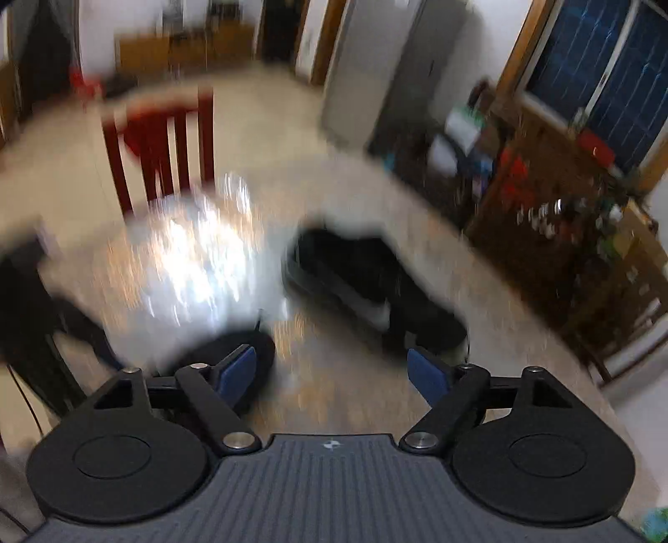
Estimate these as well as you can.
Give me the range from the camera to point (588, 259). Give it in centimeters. ~109.8 centimeters
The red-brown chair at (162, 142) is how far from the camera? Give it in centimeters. ~78.5 centimeters
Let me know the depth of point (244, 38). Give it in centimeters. ~282.8 centimeters
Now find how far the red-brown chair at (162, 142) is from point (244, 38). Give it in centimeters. ~318.2 centimeters
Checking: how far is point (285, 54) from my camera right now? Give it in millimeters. ~2990 millimeters
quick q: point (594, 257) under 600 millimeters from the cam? no
